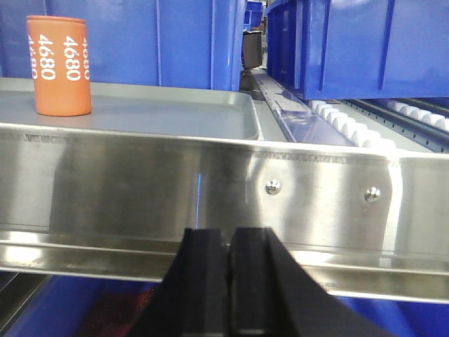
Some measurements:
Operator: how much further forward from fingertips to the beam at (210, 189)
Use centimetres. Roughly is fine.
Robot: Roughly 9 centimetres ahead of the tips.
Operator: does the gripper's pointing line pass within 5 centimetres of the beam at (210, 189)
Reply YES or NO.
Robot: YES
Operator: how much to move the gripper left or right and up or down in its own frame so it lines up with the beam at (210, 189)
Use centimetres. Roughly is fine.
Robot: You'd move 1 centimetre to the left and 2 centimetres down.
